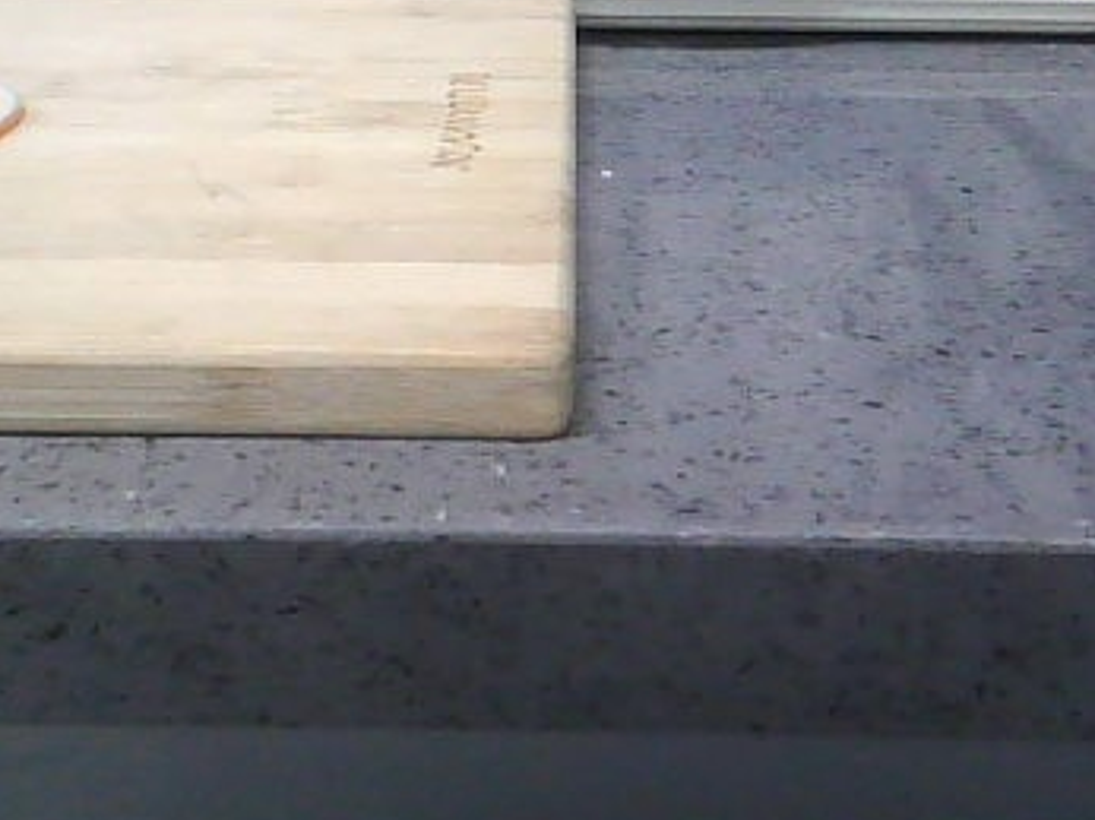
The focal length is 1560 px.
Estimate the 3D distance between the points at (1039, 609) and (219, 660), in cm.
13.1
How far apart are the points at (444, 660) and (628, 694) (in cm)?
3.1
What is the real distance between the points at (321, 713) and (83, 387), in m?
0.067
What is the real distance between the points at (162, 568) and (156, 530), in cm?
0.6
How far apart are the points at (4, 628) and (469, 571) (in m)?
0.076
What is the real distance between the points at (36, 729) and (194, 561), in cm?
6.6
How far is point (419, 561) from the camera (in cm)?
24.5
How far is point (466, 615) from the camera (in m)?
0.248
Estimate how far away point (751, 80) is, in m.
0.486
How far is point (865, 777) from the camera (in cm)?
28.5
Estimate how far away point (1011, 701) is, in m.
0.253
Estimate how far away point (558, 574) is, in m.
0.245
